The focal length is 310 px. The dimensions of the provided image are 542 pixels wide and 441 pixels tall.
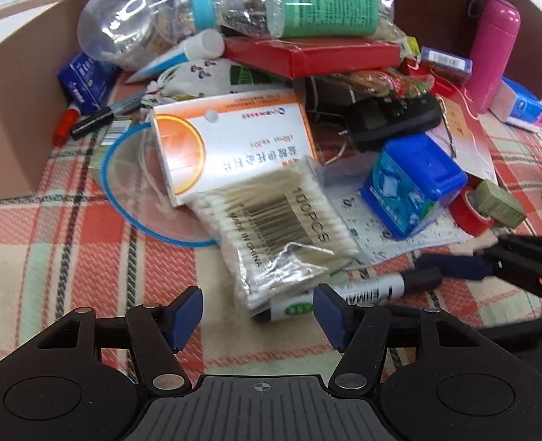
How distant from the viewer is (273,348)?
16.3 centimetres

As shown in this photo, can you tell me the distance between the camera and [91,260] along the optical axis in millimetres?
176

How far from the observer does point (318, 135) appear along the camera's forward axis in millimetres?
275

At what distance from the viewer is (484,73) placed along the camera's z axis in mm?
357

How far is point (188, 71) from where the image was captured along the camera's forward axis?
22.5cm

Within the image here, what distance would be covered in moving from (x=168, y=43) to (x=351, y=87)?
17.9 cm

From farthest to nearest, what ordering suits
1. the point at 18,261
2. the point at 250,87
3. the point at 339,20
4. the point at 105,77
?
the point at 105,77 > the point at 250,87 > the point at 339,20 > the point at 18,261

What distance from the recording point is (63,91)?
0.758 feet

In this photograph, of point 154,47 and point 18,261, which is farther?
point 154,47

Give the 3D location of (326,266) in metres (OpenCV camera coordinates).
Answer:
(0.032, 0.026, 0.173)

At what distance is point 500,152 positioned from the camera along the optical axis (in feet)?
1.139

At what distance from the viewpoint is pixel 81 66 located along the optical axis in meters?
0.227

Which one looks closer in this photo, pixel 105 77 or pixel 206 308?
pixel 206 308

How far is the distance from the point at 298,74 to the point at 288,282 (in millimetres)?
121

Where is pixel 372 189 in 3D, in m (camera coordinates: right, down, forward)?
(0.077, -0.023, 0.225)

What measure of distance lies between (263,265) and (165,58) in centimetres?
21.8

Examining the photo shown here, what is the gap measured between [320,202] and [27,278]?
0.656ft

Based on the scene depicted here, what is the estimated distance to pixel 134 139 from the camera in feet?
0.707

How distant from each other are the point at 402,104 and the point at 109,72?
0.309 metres

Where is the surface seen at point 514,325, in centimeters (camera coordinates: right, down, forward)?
(12.3, 5.3, 11.3)

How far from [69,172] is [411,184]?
25.9 centimetres

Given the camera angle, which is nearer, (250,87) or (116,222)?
(116,222)

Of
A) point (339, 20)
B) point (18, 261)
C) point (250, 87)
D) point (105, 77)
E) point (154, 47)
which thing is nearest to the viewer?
point (18, 261)
